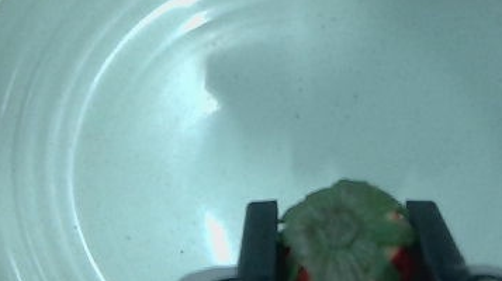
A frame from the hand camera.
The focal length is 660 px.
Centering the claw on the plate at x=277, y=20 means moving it 17 millimetres left and 50 millimetres up.
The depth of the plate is 181 millimetres.
